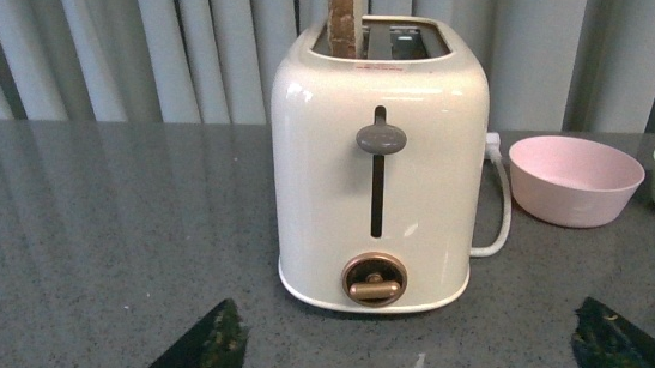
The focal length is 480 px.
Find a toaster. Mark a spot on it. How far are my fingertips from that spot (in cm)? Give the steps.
Where the fingertips would meet: at (398, 305), depth ≈ 10.2 cm
Toaster: at (378, 132), depth ≈ 22.7 cm
Forward = object depth - fingertip depth = 22.7 - 10.2 = 12.5 cm
Right of the fingertips ≈ 0.2 cm
Down from the fingertips ≈ -5.6 cm
Straight-line distance = √(forward² + right² + down²) = √(12.5² + 0.2² + (-5.6)²) = 13.7 cm
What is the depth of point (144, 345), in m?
0.30
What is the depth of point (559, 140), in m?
0.49
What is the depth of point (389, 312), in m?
0.30
